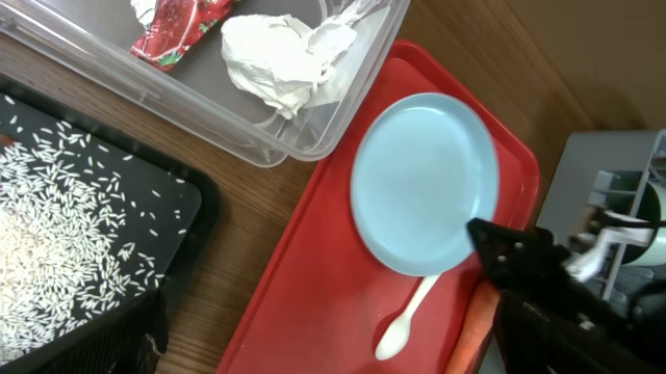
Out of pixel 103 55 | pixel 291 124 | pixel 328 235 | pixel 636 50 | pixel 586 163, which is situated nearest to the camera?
pixel 103 55

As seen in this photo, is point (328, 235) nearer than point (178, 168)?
No

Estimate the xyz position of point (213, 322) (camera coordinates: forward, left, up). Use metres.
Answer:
(0.283, 0.101, -0.113)

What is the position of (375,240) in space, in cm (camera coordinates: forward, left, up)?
(34.1, -4.2, -5.3)

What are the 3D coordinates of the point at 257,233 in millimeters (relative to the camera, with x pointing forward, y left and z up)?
(296, 66, -39)

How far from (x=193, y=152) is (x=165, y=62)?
68 millimetres

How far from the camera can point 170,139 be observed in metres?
0.26

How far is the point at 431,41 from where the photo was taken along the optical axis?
37.1 centimetres

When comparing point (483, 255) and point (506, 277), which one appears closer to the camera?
point (506, 277)

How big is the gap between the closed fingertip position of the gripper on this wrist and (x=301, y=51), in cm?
20.3

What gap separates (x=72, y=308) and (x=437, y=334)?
35.7cm

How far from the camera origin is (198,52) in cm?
26.0

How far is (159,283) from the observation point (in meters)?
0.26

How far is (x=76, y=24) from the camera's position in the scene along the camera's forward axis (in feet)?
0.74

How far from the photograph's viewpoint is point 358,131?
332 mm

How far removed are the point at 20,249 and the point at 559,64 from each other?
0.62 m

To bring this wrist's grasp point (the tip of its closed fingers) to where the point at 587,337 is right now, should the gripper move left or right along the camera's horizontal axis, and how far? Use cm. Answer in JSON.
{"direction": "right", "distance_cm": 5.1}

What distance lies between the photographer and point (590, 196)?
1.426 ft

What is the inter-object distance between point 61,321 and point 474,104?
1.409 feet

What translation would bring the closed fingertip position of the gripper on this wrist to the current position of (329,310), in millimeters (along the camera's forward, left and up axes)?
(234, 3, -85)

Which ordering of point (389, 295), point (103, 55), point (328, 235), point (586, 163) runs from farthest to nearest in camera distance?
point (586, 163)
point (389, 295)
point (328, 235)
point (103, 55)

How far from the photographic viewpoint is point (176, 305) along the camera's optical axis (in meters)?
0.27

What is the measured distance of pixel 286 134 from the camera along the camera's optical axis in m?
0.29

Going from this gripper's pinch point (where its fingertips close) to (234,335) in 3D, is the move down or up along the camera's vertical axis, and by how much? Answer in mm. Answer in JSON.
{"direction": "down", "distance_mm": 93}

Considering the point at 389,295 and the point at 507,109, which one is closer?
the point at 389,295

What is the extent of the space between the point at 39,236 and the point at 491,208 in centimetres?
42.3

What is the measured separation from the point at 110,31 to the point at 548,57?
0.52 m
